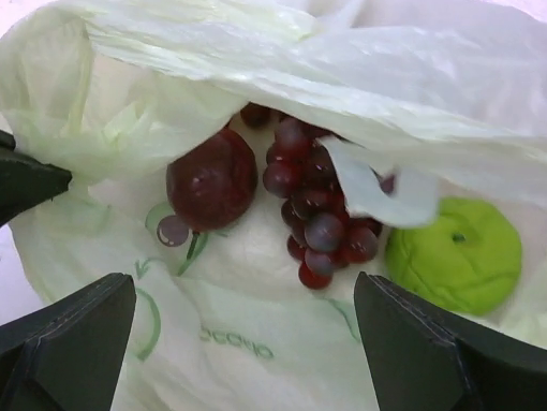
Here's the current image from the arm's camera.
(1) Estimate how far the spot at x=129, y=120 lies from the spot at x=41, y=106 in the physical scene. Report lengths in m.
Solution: Around 0.037 m.
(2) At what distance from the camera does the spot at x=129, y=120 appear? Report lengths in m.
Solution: I'd say 0.182 m.
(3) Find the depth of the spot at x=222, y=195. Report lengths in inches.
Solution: I'd say 9.8 in.
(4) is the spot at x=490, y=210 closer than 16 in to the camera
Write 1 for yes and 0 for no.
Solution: 1
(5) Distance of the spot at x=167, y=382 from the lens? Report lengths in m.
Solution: Somewhere near 0.225 m.
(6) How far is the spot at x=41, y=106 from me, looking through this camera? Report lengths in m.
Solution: The camera is 0.175 m from the spot at x=41, y=106.
